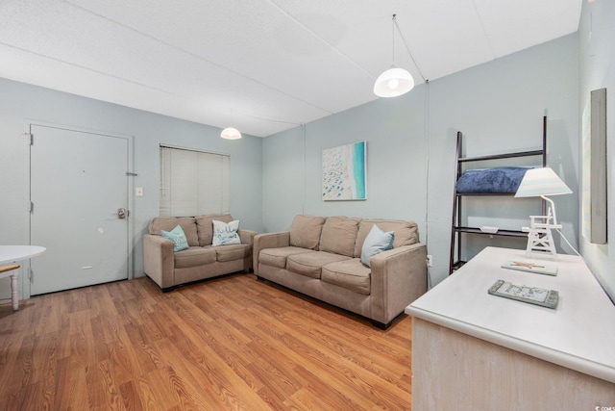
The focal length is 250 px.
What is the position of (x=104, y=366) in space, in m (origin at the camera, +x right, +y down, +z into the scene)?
(-1.38, 1.09, 1.67)

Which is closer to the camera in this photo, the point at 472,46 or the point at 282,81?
the point at 472,46

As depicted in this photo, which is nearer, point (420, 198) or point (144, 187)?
point (420, 198)

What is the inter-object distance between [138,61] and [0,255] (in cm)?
192

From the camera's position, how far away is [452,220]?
236cm

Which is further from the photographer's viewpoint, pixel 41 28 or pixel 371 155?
pixel 371 155

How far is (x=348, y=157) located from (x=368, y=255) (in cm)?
157

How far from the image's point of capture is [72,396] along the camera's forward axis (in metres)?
1.41

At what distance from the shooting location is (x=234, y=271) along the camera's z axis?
370cm

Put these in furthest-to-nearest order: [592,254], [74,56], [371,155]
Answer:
[371,155] > [74,56] > [592,254]

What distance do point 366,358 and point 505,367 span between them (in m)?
1.23

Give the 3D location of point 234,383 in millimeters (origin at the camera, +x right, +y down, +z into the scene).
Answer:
(-447, 1095, 1510)

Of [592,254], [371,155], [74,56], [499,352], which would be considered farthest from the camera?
[371,155]

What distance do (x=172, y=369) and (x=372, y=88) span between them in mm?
3229

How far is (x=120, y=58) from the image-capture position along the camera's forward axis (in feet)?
7.50

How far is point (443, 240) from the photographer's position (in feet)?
8.58

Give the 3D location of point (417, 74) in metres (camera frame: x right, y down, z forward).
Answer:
(1.15, -1.37, 2.57)

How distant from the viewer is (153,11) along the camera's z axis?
1.74 meters

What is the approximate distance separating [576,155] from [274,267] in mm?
3016

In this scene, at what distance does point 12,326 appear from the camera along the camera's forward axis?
2170 millimetres

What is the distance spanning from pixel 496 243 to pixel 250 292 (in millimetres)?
2669

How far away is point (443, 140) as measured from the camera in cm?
260

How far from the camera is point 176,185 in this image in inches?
154
